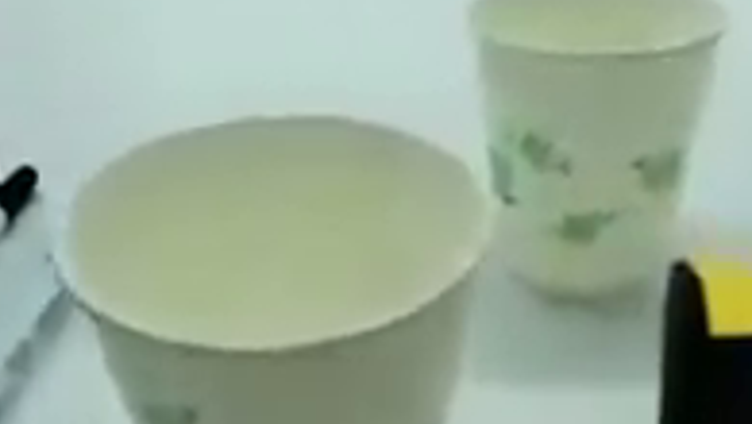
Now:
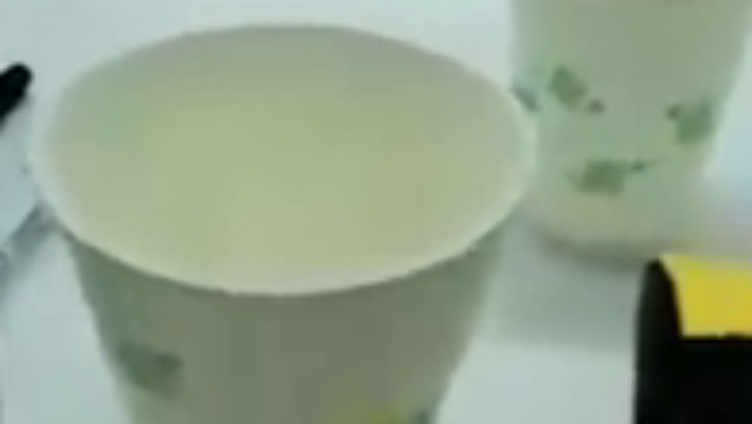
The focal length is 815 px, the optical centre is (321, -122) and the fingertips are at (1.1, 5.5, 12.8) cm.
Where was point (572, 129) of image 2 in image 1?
[545, 187]
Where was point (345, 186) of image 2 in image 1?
[334, 257]
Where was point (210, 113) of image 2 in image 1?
[208, 201]
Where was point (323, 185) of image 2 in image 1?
[314, 257]
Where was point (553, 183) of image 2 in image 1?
[528, 238]
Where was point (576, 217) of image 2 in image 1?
[555, 266]
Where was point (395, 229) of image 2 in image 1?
[376, 288]
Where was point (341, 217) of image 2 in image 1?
[328, 282]
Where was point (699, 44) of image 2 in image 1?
[656, 99]
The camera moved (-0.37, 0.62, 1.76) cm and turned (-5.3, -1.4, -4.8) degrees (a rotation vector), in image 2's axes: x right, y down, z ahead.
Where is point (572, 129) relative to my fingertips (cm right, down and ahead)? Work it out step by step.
In image 1: (545, 187)
Lens distortion: large, but it has little effect on this depth
Without the rotation = (545, 187) rotated by (5.3, 1.4, 4.8) degrees = (536, 123)
Parallax in x = 536 - 572 = -36 px
Pixels from centre = 536 - 321 = 215 px
Depth = (focal length * move right - pixels from centre * move ahead) / parallax = (815 * (-0.37) - 215 * 1.76) / (-36) = (-301.55 - 378.4) / (-36) = -679.95 / (-36) = 18.9 cm
Right of the camera: about 6.2 cm
Down from the camera: about 6.2 cm
Offset = (right, down, depth) - fingertips = (6.2, 6.2, 18.9) - (1.1, 5.5, 12.8) = (5.1, 0.7, 6.1) cm
Between the fingers? no
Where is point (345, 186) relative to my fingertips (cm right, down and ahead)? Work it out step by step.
In image 1: (334, 257)
Lens distortion: too large to triangulate
Depth: about 14.0 cm
Right of the camera: about 0.4 cm
Down from the camera: about 5.6 cm
Offset = (right, down, depth) - fingertips = (0.4, 5.6, 14.0) - (1.1, 5.5, 12.8) = (-0.7, 0.1, 1.2) cm
Between the fingers? maybe
